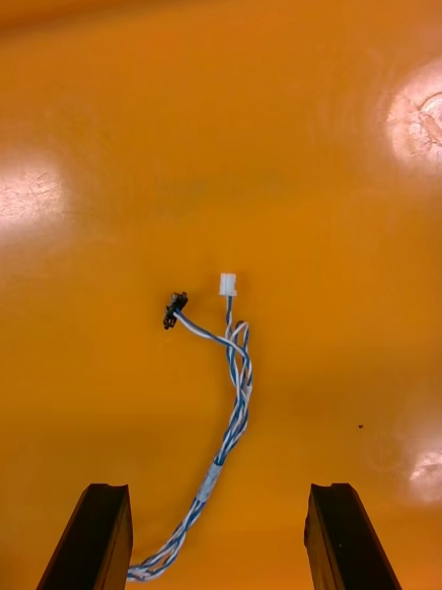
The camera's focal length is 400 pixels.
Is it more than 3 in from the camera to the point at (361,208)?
Yes
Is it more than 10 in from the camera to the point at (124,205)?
No
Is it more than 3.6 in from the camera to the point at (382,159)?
Yes
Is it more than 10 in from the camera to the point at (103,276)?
No
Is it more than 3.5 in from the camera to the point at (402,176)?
Yes
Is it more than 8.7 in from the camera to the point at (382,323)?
No
